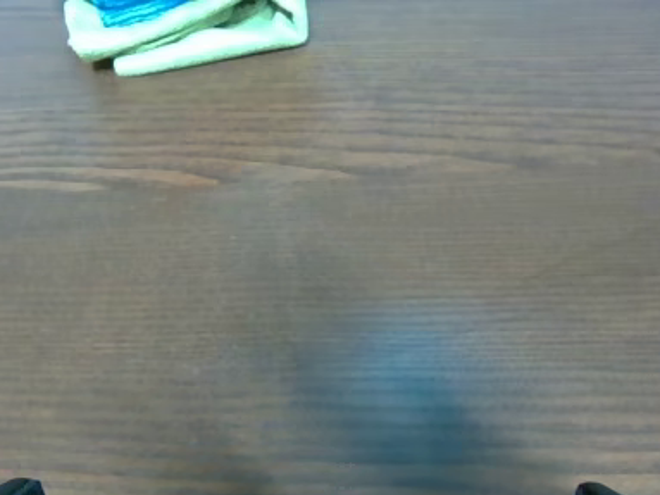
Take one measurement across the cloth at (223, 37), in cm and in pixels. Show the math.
Actual span ≈ 15.1 cm
Opposite edges: (69, 37), (307, 37)
Apparent span = 307 − 69 = 238 px
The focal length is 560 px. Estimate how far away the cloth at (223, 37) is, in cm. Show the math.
Distance = focal length × actual span / apparent span = 560 × 15.1 / 238 = 35.5 cm
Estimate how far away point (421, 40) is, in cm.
38.1
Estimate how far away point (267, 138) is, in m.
0.32
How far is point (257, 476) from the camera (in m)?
0.21
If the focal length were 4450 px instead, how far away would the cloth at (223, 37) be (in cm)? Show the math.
Distance = focal length × actual span / apparent span = 4450 × 15.1 / 238 = 282.3 cm
